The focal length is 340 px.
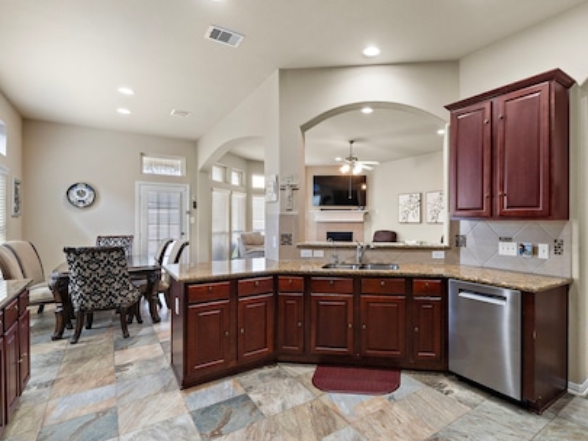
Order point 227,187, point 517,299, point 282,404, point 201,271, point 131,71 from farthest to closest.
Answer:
point 227,187 > point 131,71 > point 201,271 > point 282,404 > point 517,299

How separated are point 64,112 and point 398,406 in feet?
20.6

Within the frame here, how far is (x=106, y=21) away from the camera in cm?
319

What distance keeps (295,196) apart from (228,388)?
6.13ft

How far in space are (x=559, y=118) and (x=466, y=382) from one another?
217 centimetres

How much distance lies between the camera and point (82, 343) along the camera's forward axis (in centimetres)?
417

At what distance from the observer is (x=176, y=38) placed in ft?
11.1

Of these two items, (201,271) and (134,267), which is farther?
(134,267)

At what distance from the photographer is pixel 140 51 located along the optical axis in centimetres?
373

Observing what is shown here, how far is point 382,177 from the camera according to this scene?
335 inches

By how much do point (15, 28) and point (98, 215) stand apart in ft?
12.7

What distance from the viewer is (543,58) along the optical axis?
2429 millimetres

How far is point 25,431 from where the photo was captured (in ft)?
8.22

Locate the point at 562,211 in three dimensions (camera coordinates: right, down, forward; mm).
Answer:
(1986, -70, 2181)

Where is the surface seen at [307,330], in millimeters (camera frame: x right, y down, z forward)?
(158, 984, 3096)

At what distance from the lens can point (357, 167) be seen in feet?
23.4

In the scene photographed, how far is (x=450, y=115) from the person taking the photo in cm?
295

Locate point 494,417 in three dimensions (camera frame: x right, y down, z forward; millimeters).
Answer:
(1361, 1333, 2078)

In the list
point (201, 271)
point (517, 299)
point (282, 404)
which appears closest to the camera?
point (517, 299)

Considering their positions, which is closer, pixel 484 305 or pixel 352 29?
pixel 484 305

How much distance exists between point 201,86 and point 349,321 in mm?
3396

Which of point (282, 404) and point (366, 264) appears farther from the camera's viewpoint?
point (366, 264)

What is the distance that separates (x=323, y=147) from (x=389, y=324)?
5.07 meters
